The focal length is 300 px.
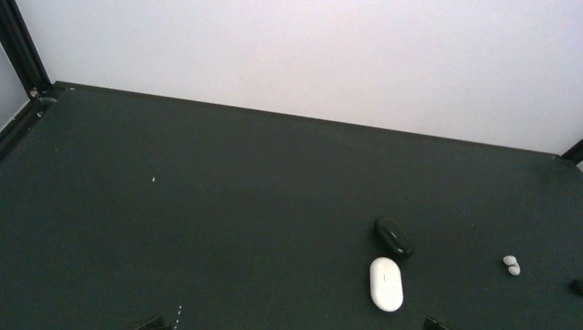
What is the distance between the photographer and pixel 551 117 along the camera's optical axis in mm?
667

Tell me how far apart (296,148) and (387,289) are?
0.893 feet

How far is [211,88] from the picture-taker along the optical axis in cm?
56.9

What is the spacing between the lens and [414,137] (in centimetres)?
64.0

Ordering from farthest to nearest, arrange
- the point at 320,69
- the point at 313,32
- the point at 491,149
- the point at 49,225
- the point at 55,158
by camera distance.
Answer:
the point at 491,149, the point at 320,69, the point at 313,32, the point at 55,158, the point at 49,225

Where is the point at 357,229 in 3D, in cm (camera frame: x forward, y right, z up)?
(44.1, 9.3, -9.1)

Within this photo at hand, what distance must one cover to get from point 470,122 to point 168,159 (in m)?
0.629

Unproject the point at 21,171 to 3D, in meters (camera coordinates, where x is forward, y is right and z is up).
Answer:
(0.387, -0.357, -0.005)

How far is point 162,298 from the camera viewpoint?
321 mm

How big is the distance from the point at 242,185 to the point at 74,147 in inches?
9.78

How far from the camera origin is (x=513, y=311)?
0.405 meters

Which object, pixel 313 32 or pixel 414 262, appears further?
pixel 313 32

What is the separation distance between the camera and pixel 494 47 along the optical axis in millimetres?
536

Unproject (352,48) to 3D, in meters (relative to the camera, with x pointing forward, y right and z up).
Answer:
(0.525, 0.103, 0.209)

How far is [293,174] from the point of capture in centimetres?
48.9

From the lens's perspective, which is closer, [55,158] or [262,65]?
[55,158]

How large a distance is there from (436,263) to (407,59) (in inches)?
14.01

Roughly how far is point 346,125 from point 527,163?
434 mm

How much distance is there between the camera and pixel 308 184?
1.575 feet

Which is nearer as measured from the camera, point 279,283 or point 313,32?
point 279,283

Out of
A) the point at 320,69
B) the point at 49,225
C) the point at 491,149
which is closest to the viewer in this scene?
the point at 49,225

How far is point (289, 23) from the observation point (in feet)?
1.600

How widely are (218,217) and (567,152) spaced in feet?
2.878
